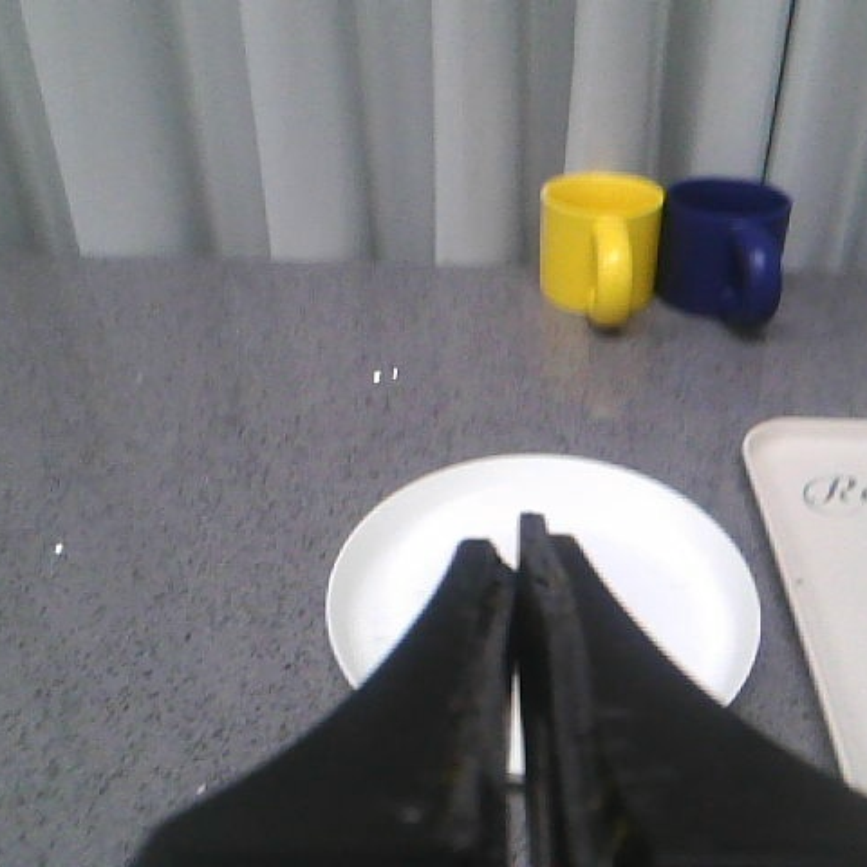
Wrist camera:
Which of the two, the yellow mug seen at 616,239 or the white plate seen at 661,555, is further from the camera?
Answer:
The yellow mug.
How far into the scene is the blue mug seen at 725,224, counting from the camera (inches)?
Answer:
23.7 in.
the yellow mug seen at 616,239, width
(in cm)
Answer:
8.4 cm.
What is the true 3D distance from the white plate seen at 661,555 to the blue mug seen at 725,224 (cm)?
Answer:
27.0 cm.
